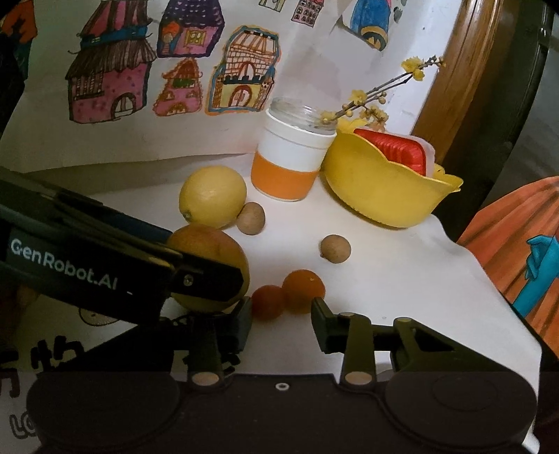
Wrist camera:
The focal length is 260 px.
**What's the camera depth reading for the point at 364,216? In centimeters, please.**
32.8 centimetres

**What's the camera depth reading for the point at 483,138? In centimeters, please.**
45.4 centimetres

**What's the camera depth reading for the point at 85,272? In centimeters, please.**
5.3 centimetres

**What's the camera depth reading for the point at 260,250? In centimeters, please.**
23.2 centimetres

